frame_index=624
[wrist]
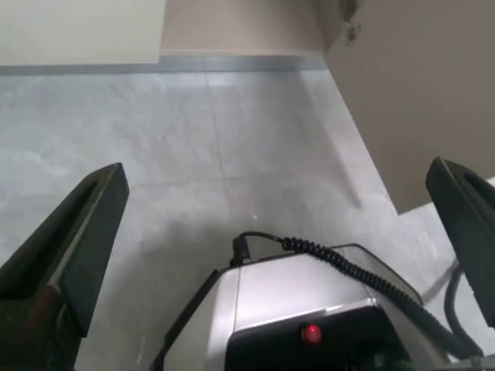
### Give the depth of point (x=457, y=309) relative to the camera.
93.6 centimeters from the camera.

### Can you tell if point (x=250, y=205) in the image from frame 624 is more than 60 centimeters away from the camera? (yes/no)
yes

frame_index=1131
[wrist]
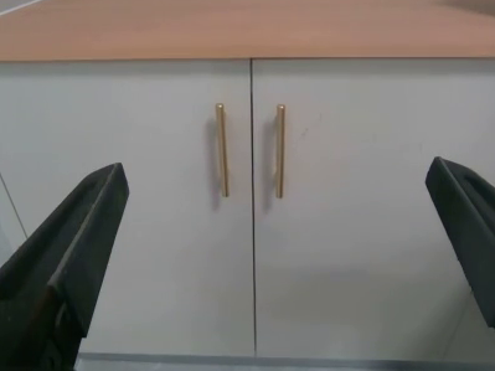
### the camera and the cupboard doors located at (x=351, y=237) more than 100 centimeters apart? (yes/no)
no

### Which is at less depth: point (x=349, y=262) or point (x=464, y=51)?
That would be point (x=464, y=51).

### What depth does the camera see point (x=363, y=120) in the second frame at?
Somewhere near 53.8 centimeters.

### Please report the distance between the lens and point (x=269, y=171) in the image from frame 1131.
Depth: 59.1 centimeters.

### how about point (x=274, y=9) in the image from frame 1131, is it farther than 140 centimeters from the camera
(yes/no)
no

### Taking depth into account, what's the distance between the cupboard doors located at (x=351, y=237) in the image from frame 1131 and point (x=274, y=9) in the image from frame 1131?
They're about 39.4 centimeters apart.

